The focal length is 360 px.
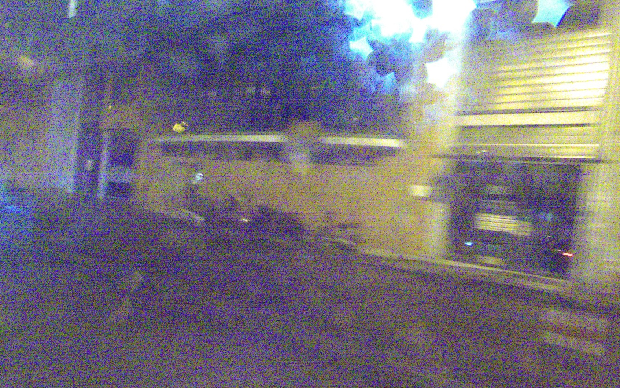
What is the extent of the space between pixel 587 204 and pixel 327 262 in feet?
20.0

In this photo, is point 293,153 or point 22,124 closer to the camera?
point 293,153

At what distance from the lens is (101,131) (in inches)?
833

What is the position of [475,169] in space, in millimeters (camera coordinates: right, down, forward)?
(4492, -629, 9879)

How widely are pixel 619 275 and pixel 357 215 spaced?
6.32 meters

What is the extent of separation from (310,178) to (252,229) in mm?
2575

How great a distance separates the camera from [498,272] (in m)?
9.11

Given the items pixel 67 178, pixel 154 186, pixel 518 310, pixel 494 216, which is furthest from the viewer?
pixel 67 178

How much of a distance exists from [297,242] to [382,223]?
108 inches

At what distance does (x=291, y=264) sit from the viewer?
8.05 m

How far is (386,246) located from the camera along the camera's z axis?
1068 centimetres

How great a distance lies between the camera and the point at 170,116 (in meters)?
15.5

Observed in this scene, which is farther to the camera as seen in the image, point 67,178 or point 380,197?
point 67,178

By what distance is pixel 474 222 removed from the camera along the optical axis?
11.3m

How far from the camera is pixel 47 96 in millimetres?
23862

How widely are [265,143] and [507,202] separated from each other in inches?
301

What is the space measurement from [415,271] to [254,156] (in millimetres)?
7766

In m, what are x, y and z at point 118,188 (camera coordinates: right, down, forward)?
(-11.61, -0.32, 21.90)

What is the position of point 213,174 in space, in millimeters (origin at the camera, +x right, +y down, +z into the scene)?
(-3987, -770, 14895)

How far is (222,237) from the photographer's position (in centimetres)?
1110

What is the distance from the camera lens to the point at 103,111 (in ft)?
65.3

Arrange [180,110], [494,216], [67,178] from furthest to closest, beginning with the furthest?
[67,178] > [180,110] > [494,216]

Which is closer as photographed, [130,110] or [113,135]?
[130,110]
